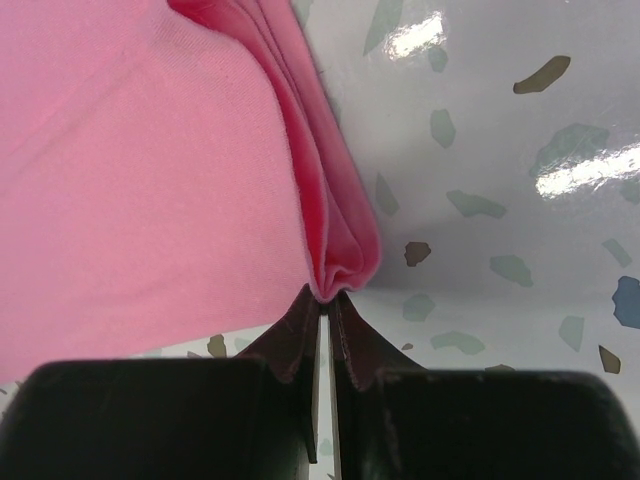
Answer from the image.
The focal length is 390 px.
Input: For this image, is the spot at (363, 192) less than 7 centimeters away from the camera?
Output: no
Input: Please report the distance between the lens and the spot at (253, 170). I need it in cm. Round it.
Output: 14 centimeters
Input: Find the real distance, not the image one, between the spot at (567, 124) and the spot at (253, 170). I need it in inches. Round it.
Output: 4 inches
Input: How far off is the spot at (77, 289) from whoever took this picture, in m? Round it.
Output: 0.21 meters
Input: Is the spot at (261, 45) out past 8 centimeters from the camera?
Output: yes
